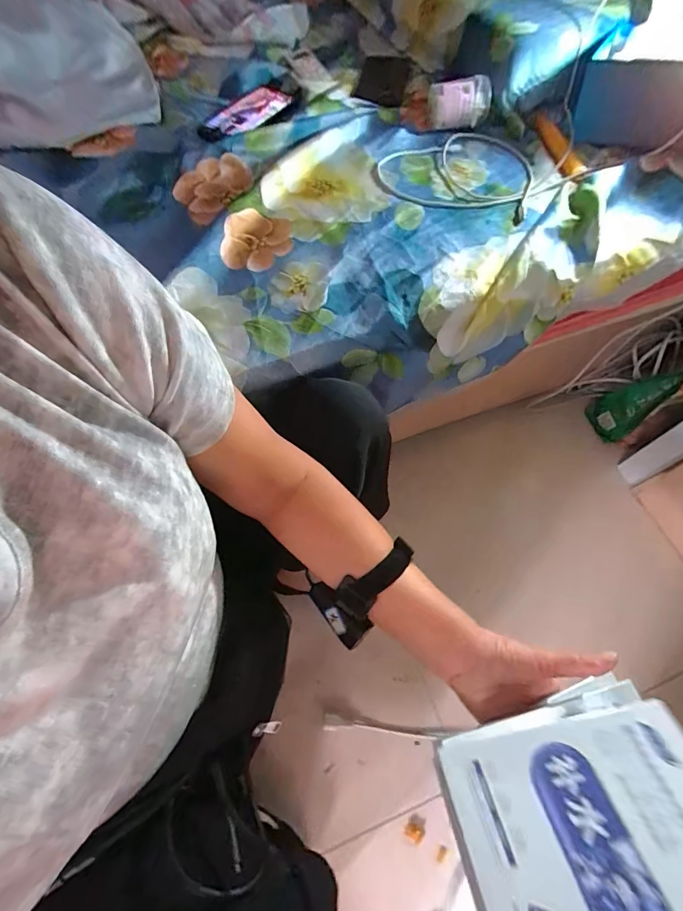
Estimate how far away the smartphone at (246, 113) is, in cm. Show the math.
Opposite edges: (206, 140), (286, 92)
Real size parallel to the image plane ≈ 14.1 cm
Size in pixels = sqrt((286 - 206)^2 + (140 - 92)^2) = 93 px
Focal length ≈ 400 px
Depth = focal length * real size / size in pixels = 400 * 14.1 / 93 = 60.6 cm
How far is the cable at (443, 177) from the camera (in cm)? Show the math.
Opposite edges: (376, 162), (530, 189)
Real size parallel to the image plane ≈ 22.3 cm
Size in pixels = sqrt((530 - 376)^2 + (189 - 162)^2) = 156 px
Depth = focal length * real size / size in pixels = 400 * 22.3 / 156 = 57.2 cm
